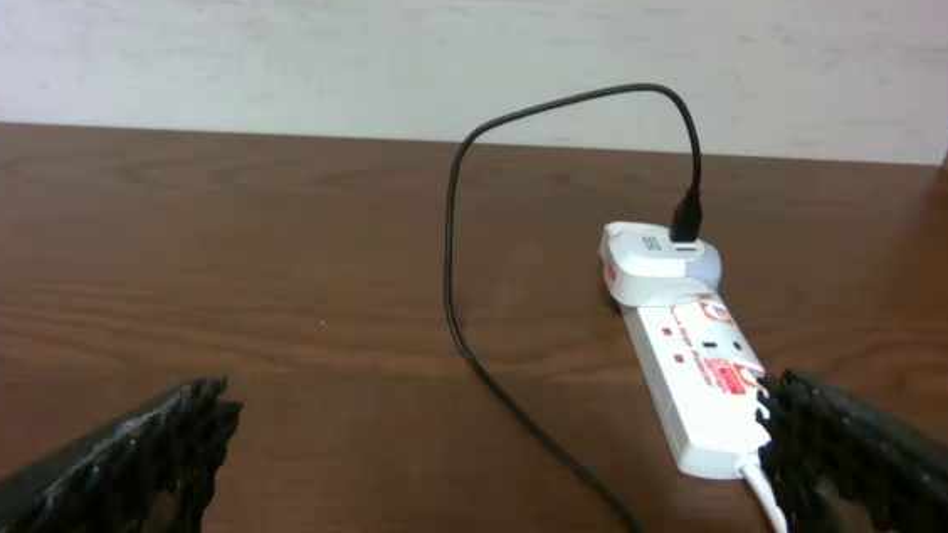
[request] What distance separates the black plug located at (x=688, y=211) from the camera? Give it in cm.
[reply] 34.9 centimetres.
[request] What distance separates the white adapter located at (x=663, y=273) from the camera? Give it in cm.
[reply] 33.6 centimetres.
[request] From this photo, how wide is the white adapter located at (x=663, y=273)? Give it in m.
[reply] 0.065 metres.
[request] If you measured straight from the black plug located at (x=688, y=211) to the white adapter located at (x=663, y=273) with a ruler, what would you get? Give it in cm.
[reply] 4.6 centimetres.
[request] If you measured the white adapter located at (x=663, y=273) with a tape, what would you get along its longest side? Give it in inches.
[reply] 6.2 inches.
